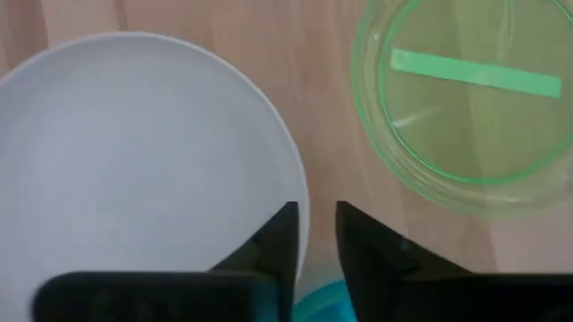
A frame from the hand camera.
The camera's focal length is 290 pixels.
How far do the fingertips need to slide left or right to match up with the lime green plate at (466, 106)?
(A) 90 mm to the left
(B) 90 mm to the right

B

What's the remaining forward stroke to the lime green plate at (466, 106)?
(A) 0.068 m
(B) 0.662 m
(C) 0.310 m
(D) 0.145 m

A

